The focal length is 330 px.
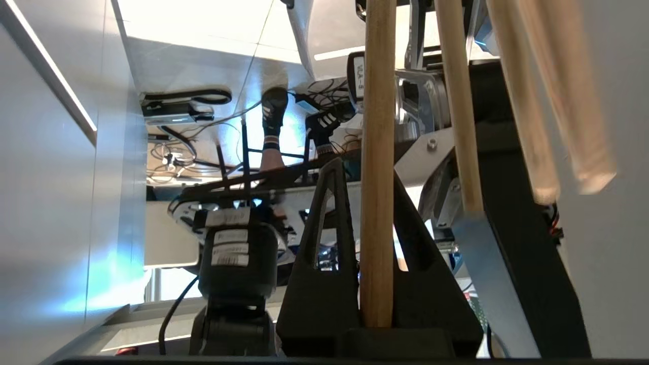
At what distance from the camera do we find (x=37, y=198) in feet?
1.22

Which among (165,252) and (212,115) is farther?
(165,252)

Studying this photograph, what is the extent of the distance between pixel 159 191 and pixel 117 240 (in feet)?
6.73

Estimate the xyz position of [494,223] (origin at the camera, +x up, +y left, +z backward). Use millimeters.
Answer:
(-32, -148, -285)

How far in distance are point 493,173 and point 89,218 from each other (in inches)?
24.82

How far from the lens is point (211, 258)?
1.135 ft

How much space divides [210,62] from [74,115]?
2.316 feet

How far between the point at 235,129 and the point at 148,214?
136.4cm

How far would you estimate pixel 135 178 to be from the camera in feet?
3.60

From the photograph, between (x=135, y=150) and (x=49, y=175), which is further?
(x=135, y=150)

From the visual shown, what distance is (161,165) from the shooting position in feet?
6.85

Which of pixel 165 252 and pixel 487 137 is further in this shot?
pixel 165 252

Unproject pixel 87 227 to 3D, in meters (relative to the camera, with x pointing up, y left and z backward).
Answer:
(-0.070, 0.410, -0.563)

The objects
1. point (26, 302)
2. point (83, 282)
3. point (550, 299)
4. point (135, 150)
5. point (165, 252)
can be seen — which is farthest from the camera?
point (165, 252)

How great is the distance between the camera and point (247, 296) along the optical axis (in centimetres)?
33.9

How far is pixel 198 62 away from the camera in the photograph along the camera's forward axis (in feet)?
3.65

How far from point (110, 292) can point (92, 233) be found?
219mm

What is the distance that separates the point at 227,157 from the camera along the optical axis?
80.04 inches

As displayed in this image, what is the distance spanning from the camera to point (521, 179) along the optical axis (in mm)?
293

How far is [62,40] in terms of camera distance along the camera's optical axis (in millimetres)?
447

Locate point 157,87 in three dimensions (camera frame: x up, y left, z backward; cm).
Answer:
(37.7, 63.2, -123.9)

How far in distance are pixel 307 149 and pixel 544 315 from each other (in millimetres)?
1512

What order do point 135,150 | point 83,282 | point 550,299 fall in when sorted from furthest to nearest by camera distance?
point 135,150 > point 83,282 > point 550,299
